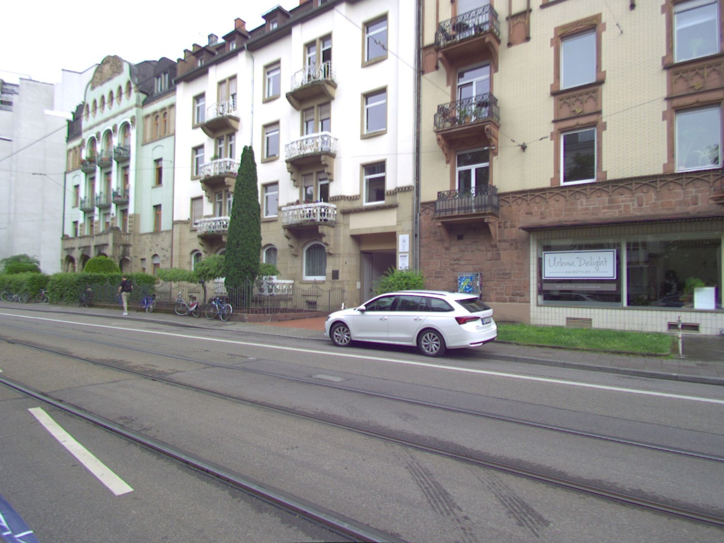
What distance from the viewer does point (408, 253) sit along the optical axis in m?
20.2

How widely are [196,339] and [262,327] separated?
4058 mm

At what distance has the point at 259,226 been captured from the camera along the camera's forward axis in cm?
1972

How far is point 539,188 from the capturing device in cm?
1722

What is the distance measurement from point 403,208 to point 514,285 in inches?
233

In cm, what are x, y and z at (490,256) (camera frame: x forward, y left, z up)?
(1831, -513, 59)

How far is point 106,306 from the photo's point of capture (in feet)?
81.7

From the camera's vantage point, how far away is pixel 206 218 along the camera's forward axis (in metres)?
29.1

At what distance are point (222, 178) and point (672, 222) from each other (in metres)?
22.6

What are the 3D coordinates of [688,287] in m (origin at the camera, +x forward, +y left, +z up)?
(17.32, -12.15, -0.57)

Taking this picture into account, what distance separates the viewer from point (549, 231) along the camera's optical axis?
17.0m

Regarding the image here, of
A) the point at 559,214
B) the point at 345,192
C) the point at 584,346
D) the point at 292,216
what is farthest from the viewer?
the point at 292,216

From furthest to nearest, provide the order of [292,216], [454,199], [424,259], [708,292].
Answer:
[292,216], [424,259], [454,199], [708,292]

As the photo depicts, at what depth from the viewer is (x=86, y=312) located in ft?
72.9

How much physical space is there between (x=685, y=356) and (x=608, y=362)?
2.07 m

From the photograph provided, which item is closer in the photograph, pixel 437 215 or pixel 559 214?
pixel 559 214

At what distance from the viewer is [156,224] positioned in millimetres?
34427

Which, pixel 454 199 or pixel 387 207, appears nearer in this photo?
pixel 454 199

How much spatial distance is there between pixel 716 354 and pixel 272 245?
2087 cm

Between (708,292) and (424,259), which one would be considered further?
(424,259)

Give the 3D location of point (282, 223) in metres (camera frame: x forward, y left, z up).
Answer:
(25.51, 4.54, 2.66)

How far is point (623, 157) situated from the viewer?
1580 centimetres

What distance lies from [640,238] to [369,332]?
10.8 meters
